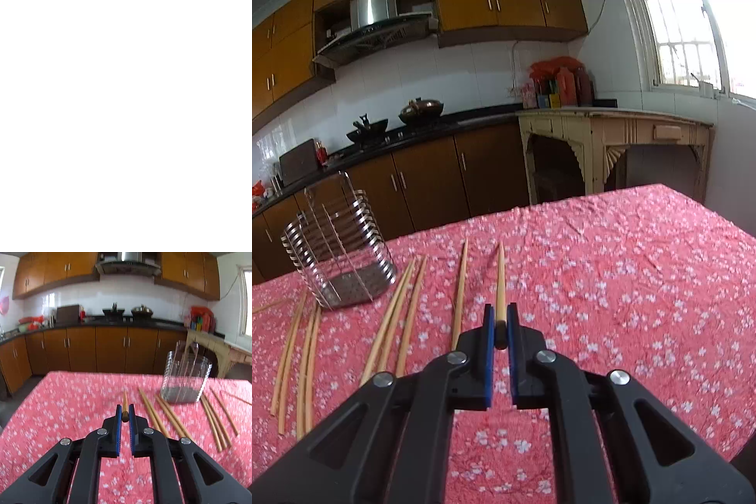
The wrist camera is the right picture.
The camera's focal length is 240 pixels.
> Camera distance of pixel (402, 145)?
1160 millimetres.
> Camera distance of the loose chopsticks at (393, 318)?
245 millimetres.
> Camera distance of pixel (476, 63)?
1429 millimetres.
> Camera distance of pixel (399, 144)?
1152 millimetres.
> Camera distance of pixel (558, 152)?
1370 millimetres.
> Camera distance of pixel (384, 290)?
295 millimetres.
